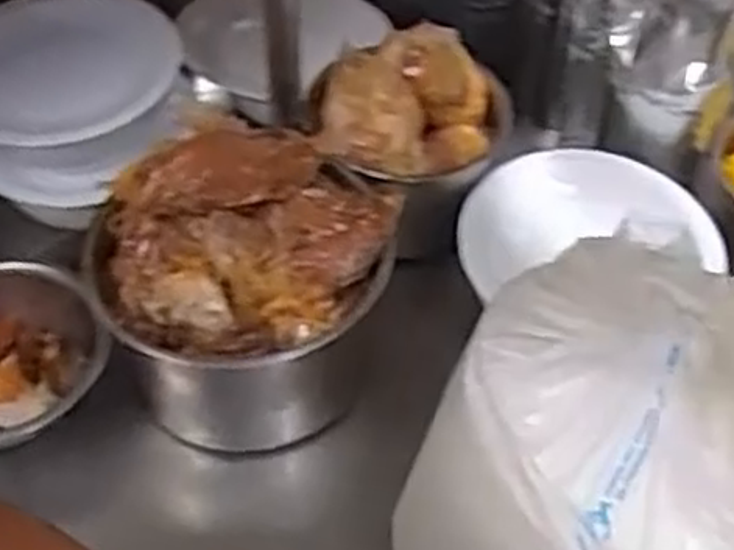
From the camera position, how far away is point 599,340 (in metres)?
0.53

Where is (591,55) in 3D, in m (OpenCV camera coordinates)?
(0.187, -0.183, 0.882)

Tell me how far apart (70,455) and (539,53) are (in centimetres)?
50.2

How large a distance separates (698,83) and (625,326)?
32.9 centimetres

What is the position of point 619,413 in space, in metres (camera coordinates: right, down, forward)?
(0.120, 0.065, 0.509)

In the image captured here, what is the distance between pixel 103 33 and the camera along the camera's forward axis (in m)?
0.90

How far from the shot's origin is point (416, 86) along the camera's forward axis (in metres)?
0.81

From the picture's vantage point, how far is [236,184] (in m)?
0.69

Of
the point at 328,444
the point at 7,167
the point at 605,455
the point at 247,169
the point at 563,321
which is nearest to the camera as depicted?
the point at 605,455

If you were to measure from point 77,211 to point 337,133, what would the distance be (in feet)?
0.78

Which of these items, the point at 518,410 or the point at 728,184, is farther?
the point at 728,184

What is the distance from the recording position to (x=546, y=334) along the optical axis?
0.55 meters

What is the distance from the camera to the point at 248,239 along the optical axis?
69.6cm

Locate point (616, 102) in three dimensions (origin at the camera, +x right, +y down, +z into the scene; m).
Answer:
(0.200, -0.139, 0.851)

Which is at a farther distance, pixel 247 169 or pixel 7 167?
pixel 7 167

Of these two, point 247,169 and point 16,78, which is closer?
point 247,169

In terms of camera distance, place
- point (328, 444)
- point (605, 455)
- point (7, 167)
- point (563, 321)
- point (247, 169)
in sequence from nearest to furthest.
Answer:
point (605, 455), point (563, 321), point (247, 169), point (328, 444), point (7, 167)

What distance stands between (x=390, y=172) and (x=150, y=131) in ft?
0.63

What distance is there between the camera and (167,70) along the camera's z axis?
2.869ft

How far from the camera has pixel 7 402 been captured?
722mm

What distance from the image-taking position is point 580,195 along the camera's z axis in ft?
2.59

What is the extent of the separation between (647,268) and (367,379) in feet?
0.91

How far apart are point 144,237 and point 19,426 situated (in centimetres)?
14.6
